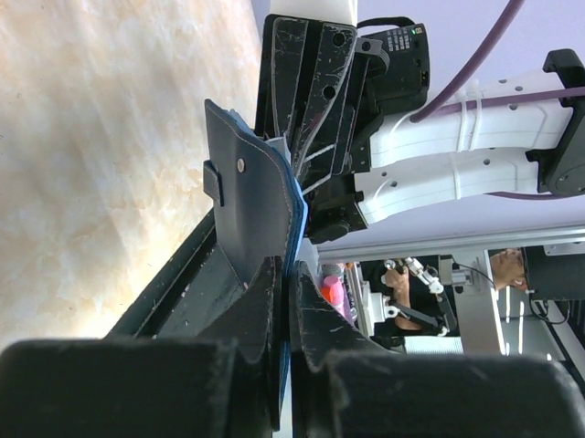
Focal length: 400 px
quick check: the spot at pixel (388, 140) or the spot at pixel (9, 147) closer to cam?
The spot at pixel (9, 147)
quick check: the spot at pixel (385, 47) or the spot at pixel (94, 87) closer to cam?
The spot at pixel (94, 87)
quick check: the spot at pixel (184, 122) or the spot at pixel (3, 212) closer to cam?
The spot at pixel (3, 212)
